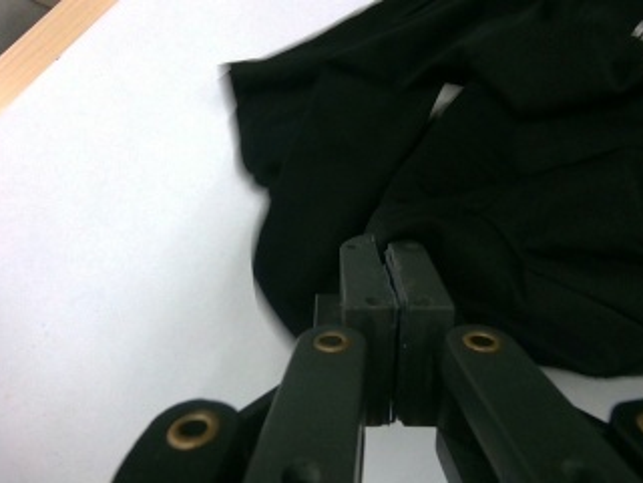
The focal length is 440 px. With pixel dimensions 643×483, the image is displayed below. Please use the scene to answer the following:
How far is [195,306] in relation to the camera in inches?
7.99

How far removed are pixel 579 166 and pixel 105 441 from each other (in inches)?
8.66

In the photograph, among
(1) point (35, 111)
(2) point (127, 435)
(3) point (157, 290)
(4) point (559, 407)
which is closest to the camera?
(4) point (559, 407)

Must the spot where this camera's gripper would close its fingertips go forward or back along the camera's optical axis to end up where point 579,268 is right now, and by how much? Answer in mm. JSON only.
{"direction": "forward", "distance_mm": 25}

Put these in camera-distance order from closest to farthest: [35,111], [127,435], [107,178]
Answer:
[127,435], [107,178], [35,111]

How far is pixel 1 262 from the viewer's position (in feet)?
0.797

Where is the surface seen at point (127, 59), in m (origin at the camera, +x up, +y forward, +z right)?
(0.121, 0.296, -0.129)

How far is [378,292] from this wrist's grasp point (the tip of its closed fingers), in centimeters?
2.6

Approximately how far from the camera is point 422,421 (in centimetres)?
8.3

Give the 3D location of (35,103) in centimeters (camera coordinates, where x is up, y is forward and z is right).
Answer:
(9.2, 29.7, -19.0)

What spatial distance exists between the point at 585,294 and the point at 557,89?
3.39 inches

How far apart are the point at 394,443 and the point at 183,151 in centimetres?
18.5

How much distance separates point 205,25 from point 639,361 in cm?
30.0

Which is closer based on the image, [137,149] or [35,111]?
[137,149]

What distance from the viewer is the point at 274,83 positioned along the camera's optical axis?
0.756ft

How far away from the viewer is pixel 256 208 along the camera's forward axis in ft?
0.719

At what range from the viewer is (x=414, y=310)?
3.12 inches

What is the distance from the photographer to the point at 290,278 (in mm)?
182

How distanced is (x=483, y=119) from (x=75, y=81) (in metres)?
0.268

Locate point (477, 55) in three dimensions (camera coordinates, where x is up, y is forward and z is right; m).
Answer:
(0.078, 0.178, 0.065)

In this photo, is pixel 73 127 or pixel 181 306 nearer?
pixel 181 306

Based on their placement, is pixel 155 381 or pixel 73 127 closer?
pixel 155 381

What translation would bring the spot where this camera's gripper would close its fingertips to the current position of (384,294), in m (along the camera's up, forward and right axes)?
(-0.003, -0.026, -0.003)

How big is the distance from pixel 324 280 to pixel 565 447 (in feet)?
0.429

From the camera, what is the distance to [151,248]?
0.223m

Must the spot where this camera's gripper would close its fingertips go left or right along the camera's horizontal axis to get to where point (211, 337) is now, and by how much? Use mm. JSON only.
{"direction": "left", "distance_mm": 63}

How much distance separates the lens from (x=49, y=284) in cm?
22.9
